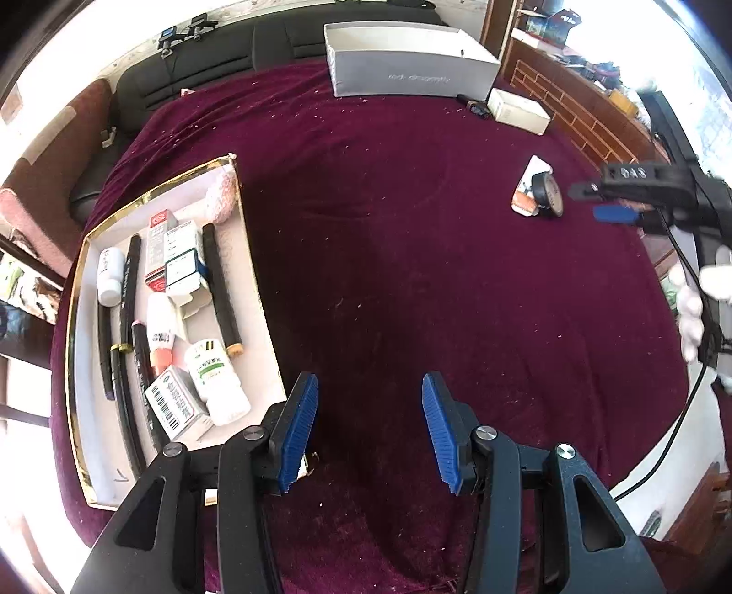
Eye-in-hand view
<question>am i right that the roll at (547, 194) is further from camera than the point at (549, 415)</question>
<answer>yes</answer>
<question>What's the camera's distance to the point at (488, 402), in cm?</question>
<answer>Depth: 19.6 centimetres.</answer>
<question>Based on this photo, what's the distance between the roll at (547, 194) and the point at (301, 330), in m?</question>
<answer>Straight line: 0.293 metres.</answer>
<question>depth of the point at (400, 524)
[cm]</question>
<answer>About 15.6 centimetres from the camera.</answer>
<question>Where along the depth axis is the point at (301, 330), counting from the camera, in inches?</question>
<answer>The camera is 8.5 inches from the point at (301, 330).</answer>
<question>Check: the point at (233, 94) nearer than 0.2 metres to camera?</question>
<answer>no</answer>
